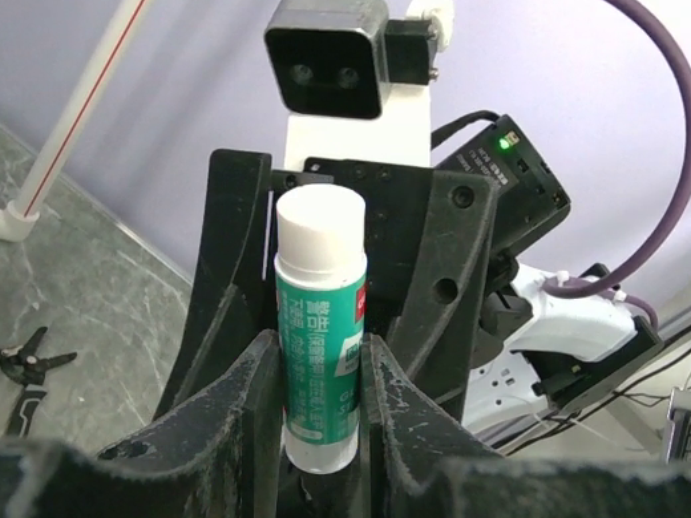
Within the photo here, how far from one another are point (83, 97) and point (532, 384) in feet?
1.668

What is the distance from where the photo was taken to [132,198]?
0.850m

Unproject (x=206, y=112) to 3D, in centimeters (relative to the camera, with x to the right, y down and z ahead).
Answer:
(-18.5, -19.5, 77.1)

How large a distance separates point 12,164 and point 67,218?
0.334 feet

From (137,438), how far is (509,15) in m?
0.704

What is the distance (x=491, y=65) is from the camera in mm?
699

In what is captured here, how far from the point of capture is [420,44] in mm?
203

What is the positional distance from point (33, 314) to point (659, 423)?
84.6 centimetres

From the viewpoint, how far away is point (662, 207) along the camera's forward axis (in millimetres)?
750

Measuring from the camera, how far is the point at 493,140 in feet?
0.913

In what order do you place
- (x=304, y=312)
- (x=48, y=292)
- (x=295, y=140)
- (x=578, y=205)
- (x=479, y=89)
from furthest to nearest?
(x=578, y=205), (x=479, y=89), (x=48, y=292), (x=295, y=140), (x=304, y=312)

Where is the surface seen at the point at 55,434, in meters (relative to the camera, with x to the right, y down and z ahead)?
(-0.281, 0.171, 0.549)

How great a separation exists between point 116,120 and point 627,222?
28.02 inches

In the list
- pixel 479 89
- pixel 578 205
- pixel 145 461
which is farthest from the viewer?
pixel 578 205

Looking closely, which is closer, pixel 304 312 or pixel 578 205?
pixel 304 312

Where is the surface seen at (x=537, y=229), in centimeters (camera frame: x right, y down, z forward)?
(9.8, -1.5, 29.3)

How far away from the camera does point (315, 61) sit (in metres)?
0.206

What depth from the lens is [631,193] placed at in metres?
0.746

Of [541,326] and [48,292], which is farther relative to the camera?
[48,292]

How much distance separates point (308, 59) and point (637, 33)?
608 mm

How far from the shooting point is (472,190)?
19.4 centimetres

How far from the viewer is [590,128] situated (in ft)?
2.353

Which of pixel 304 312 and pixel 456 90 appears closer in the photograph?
pixel 304 312
